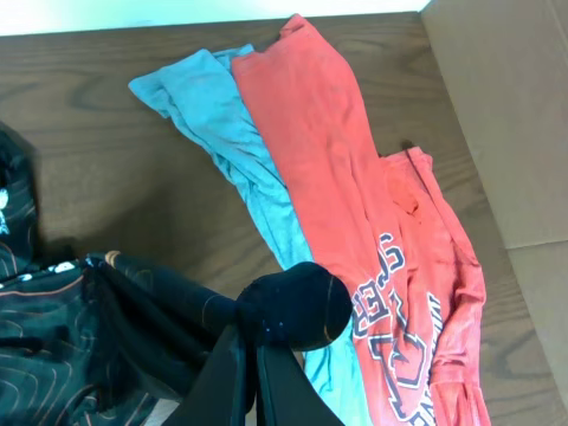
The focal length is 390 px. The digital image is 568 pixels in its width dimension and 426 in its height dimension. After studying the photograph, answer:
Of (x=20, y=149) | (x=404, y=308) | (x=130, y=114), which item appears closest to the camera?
(x=20, y=149)

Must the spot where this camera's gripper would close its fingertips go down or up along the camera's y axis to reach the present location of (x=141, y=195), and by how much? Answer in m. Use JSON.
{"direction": "up", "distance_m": 0.055}

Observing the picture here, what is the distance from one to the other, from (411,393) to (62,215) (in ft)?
1.504

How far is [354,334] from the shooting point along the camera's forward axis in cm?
47.3

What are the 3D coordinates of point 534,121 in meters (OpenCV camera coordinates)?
(0.327, -0.121, 0.534)

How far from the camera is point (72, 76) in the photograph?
438mm

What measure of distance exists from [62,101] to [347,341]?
44.2 cm

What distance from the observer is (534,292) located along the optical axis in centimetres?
59.0

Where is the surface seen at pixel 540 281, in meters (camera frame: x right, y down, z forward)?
(0.360, 0.096, 0.577)

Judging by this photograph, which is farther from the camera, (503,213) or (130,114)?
(503,213)

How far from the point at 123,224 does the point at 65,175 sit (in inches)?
3.36

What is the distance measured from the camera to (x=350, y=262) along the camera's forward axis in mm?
492

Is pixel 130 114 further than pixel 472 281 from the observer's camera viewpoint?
No

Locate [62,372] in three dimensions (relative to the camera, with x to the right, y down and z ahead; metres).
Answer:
(-0.213, 0.153, 0.349)

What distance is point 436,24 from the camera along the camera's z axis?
2.078ft

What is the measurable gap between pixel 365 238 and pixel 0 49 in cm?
49.6

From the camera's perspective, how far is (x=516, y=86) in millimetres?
545

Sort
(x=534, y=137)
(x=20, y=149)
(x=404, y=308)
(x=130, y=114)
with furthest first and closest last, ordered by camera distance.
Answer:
(x=534, y=137) → (x=404, y=308) → (x=130, y=114) → (x=20, y=149)

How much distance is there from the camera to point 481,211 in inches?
24.08

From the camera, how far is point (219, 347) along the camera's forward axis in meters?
0.080

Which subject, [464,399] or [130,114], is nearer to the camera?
[130,114]

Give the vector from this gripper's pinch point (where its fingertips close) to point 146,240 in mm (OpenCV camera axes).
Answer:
(-150, -2, 336)

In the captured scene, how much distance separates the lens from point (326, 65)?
554 millimetres

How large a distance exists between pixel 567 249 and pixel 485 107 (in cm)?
22.3

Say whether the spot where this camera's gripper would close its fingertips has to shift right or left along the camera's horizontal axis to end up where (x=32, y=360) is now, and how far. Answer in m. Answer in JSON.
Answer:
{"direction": "left", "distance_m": 0.229}

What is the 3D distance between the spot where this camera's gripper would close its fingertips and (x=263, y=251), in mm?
383

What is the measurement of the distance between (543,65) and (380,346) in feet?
1.325
